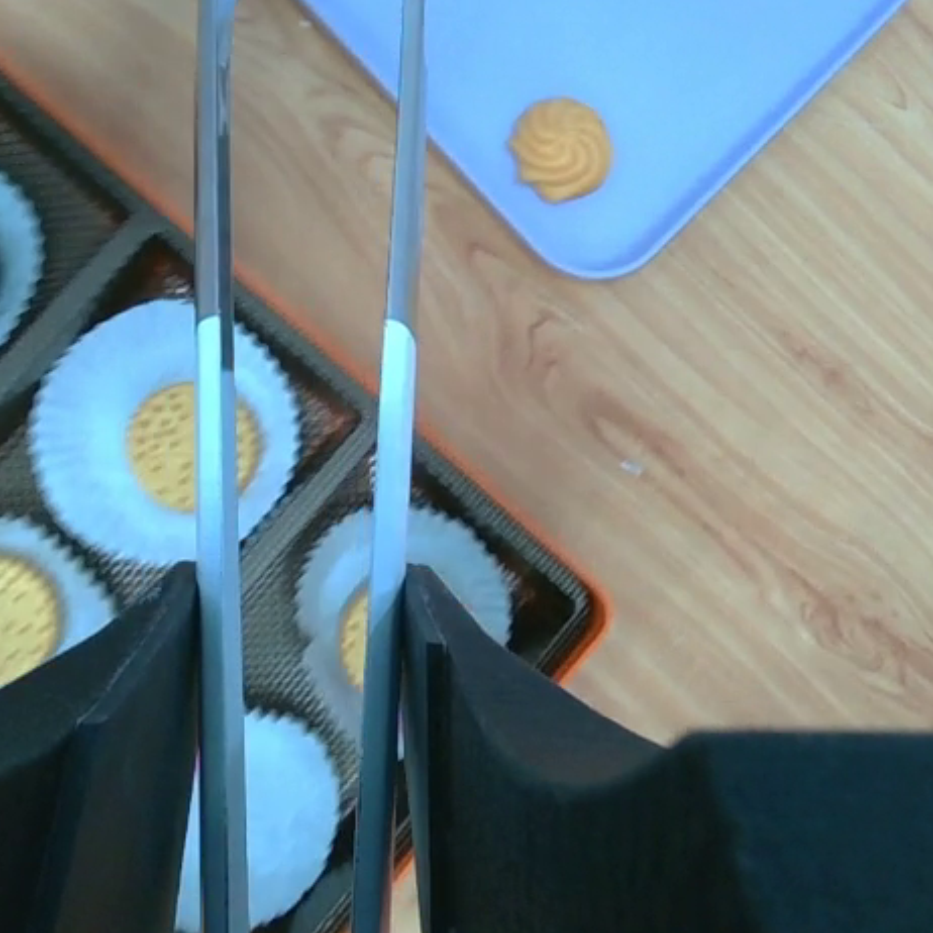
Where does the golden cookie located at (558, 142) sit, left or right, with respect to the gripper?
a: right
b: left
a

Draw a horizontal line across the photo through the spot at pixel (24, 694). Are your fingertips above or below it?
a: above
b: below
a

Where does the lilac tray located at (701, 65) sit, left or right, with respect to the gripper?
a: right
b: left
a

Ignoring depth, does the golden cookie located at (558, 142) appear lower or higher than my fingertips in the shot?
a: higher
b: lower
a

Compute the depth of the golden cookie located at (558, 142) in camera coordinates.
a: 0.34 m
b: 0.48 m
a

